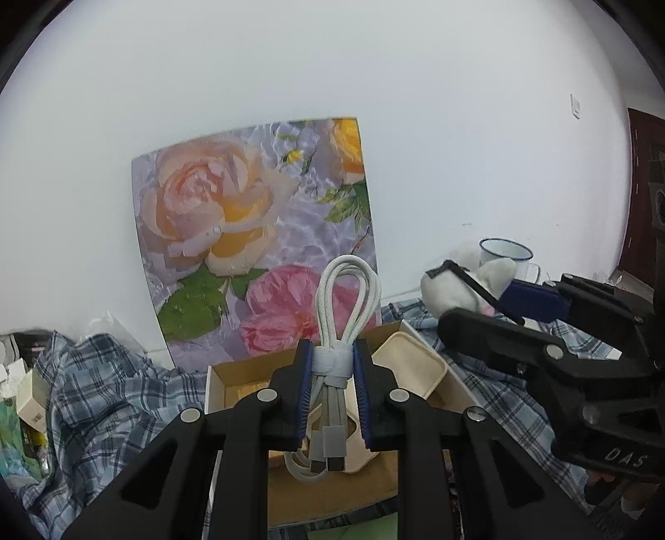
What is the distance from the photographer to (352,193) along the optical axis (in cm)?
30.3

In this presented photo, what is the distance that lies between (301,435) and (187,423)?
0.036m

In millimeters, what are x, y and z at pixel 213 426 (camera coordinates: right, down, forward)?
(-38, 46, 65)

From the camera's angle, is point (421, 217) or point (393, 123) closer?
point (393, 123)

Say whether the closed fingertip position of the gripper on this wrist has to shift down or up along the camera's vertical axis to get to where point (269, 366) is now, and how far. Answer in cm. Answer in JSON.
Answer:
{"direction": "down", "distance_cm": 6.4}

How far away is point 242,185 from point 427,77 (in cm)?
35.2

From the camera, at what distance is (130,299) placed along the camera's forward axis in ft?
0.981

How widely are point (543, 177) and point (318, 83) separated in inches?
25.24

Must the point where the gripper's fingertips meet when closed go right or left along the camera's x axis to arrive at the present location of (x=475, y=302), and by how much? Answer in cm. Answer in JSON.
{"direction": "right", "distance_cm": 6.3}

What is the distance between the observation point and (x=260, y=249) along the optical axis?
0.289m

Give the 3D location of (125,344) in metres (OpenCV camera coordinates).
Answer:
(-0.325, 0.100, 0.292)

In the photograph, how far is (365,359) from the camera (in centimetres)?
10.0

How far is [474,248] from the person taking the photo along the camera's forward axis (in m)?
0.484

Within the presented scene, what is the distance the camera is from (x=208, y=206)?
10.37 inches

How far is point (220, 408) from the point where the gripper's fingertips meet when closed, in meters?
0.186

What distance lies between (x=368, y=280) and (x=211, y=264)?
8.60 inches

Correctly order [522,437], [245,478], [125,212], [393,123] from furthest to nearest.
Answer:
1. [393,123]
2. [125,212]
3. [522,437]
4. [245,478]

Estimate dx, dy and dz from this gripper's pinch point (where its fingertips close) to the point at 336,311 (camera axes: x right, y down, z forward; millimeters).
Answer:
(4, 5, 197)

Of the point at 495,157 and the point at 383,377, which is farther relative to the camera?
the point at 495,157

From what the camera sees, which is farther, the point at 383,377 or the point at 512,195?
the point at 512,195

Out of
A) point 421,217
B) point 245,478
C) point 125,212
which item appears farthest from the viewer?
point 421,217

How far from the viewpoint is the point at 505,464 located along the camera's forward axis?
0.045 meters

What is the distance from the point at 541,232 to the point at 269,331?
2.545ft

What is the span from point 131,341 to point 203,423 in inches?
15.11

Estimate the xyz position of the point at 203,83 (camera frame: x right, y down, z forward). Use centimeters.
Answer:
(-16.7, -25.2, 22.3)

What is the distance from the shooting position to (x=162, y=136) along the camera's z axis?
23.4 cm

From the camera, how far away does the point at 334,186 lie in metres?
0.295
